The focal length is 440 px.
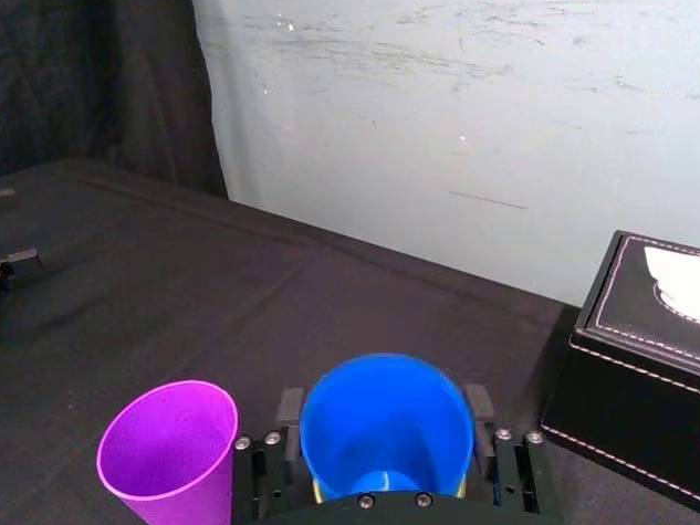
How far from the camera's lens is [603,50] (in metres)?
0.491

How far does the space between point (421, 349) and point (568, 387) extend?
0.413 feet

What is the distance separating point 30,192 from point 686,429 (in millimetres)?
807

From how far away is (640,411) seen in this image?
0.748 feet

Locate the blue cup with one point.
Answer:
(385, 421)

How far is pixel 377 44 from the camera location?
2.129 ft

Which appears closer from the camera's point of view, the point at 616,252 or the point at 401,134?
the point at 616,252

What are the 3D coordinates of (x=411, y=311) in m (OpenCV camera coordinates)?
(0.056, 0.044, 0.394)

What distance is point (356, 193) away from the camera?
2.684ft

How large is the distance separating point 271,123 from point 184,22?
21.8cm

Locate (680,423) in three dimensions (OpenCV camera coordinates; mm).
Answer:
(169, 83, 217)

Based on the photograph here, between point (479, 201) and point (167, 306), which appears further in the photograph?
point (479, 201)

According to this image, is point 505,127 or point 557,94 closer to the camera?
point 557,94

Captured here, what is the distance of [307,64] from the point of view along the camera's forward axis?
73.9 centimetres

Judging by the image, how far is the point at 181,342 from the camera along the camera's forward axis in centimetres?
37.4

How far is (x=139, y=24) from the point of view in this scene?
0.743 metres

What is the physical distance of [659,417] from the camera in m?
0.223

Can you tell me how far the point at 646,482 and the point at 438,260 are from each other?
55.2 centimetres

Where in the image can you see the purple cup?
[169,450]
